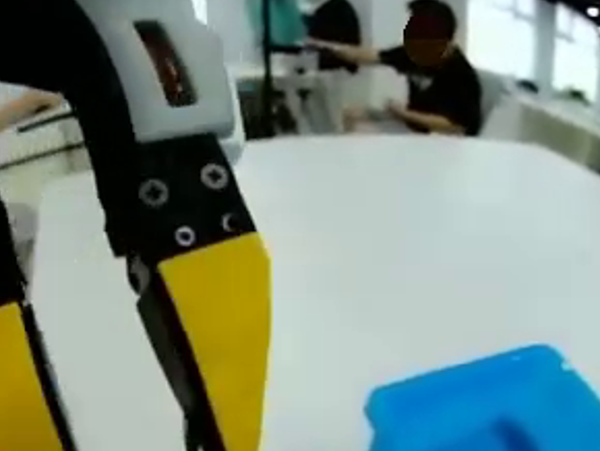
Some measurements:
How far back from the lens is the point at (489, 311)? approximately 32.7 centimeters
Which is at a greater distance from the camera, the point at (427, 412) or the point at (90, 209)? the point at (90, 209)
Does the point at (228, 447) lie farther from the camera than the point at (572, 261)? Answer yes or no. no
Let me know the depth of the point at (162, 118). approximately 7.7 centimeters
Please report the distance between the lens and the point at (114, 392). approximately 22.3 centimeters
